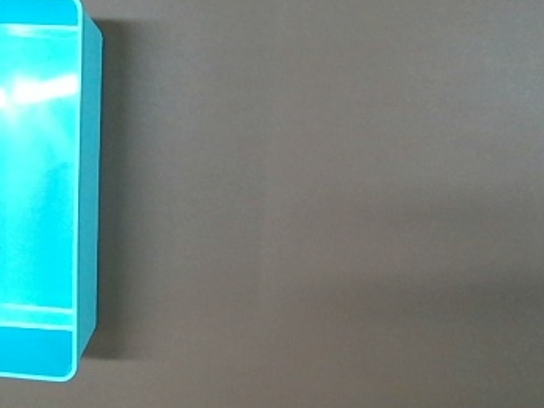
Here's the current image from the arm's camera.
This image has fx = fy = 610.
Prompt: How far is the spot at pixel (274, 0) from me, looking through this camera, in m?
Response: Around 0.569 metres.

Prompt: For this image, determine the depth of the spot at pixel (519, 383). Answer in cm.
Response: Around 61.9 centimetres.

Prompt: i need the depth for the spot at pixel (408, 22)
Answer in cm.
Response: Around 57.5 centimetres.

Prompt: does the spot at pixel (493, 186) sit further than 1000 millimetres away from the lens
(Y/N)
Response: N.

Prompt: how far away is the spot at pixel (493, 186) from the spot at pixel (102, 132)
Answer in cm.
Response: Around 37.9 centimetres.

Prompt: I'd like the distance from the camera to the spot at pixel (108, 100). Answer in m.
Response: Around 0.576 metres.

